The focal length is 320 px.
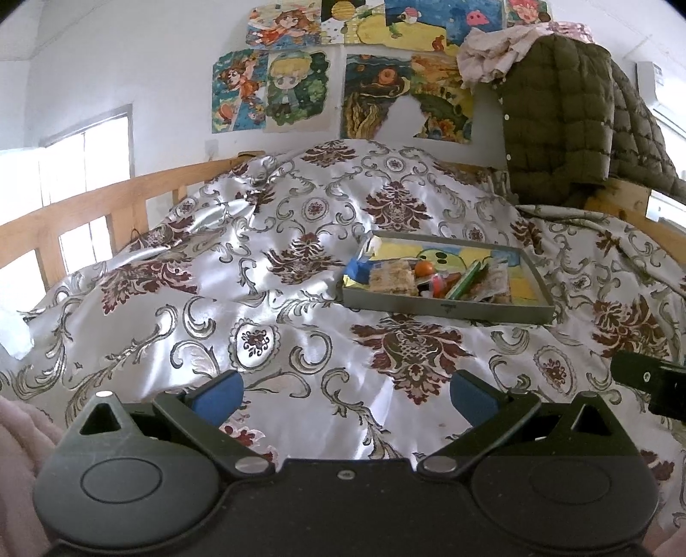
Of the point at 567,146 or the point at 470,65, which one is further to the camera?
the point at 470,65

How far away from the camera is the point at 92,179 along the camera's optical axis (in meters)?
1.260

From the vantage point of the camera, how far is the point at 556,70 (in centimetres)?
61.8

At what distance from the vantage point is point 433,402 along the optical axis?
0.327 metres

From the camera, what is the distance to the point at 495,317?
1.530ft

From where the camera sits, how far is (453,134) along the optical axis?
112.6 centimetres

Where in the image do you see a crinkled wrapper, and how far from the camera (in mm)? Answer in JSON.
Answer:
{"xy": [494, 282], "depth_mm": 476}

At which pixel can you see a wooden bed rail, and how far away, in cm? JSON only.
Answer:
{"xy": [86, 210], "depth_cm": 40.6}

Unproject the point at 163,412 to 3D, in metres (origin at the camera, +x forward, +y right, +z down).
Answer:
(0.077, -0.052, 0.033)

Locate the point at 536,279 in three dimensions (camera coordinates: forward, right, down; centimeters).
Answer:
(53.8, 36.0, -3.2)

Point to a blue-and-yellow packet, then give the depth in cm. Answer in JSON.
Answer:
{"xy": [358, 272], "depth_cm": 58.0}

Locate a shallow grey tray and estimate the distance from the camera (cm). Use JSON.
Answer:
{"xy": [450, 308], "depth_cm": 47.5}

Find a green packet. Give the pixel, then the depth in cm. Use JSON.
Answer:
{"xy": [464, 282], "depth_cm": 49.9}

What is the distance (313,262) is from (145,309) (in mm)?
367

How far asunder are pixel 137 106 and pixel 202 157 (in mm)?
499

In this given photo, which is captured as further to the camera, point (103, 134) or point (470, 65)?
point (103, 134)

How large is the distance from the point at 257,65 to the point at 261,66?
20 mm

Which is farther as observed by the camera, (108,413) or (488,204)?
(488,204)

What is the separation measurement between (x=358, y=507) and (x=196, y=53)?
5.251 feet

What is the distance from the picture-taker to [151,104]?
1097 mm

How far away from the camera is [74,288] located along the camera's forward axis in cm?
36.9

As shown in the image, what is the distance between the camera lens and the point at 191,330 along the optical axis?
1.060ft
